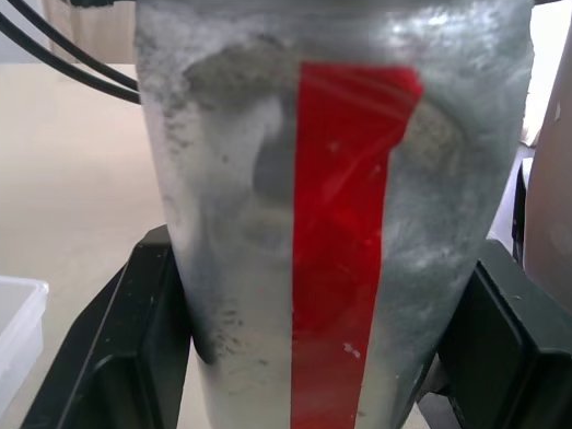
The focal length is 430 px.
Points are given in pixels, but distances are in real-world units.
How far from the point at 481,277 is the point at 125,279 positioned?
0.182ft

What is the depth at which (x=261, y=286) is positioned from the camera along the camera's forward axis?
0.060 metres

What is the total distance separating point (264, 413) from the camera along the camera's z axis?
0.077 metres

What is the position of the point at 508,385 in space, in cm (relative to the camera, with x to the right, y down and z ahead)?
(3.2, 2.5, 6.4)

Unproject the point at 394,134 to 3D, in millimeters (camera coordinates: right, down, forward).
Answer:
(15, -11, 59)

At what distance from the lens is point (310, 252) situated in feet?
0.187

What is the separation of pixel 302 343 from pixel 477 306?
0.091 ft

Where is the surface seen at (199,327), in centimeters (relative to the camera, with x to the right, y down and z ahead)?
(-1.5, 1.9, 7.3)

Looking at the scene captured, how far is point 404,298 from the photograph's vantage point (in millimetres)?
62

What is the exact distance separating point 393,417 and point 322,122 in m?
0.059

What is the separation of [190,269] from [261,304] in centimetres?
1.2

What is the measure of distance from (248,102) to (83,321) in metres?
0.040

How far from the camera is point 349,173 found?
0.194 feet

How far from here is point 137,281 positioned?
0.067 metres

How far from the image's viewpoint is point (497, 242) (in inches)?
2.98

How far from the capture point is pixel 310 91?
5.7 centimetres

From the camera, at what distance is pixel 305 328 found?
0.064 m
